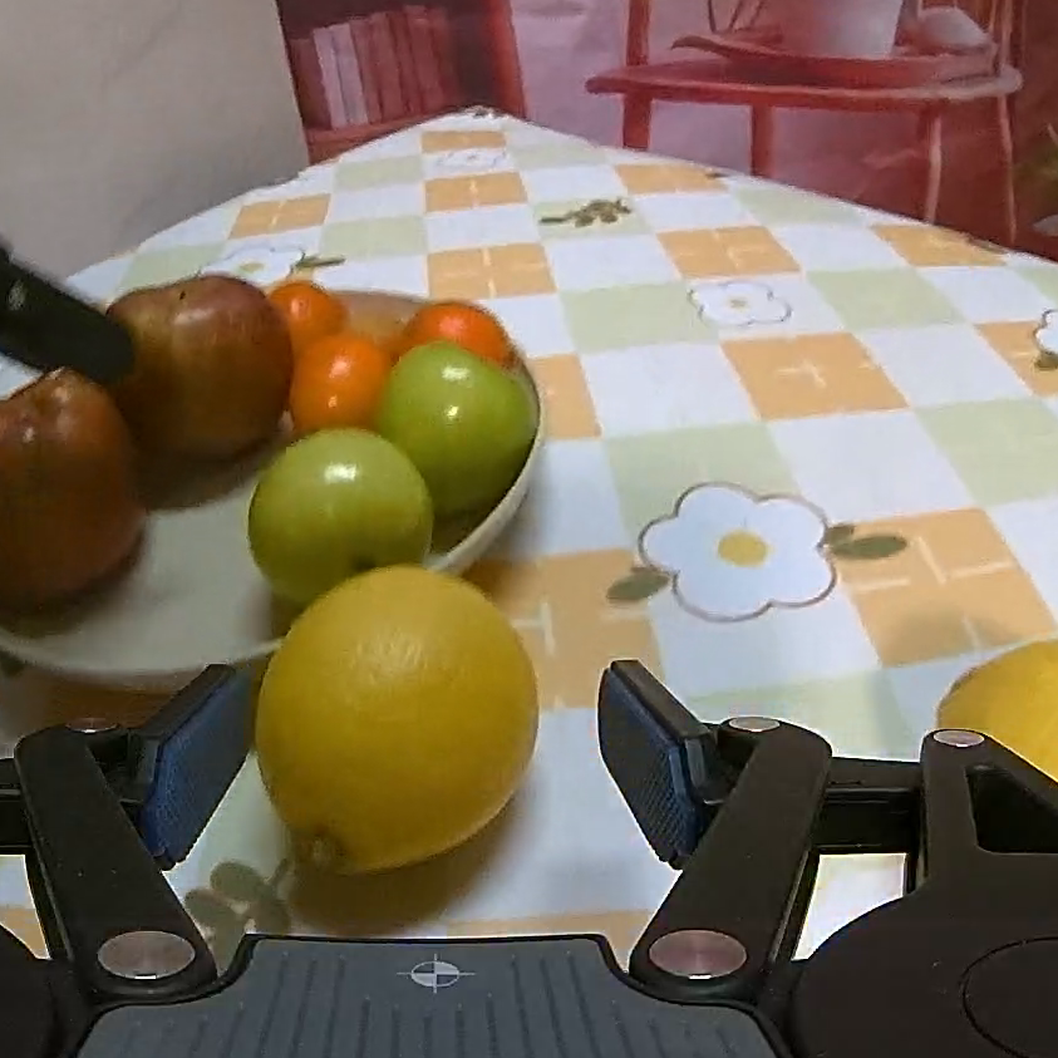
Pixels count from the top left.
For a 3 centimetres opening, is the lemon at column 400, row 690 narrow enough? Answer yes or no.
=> no
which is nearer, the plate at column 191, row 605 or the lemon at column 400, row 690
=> The lemon is closest.
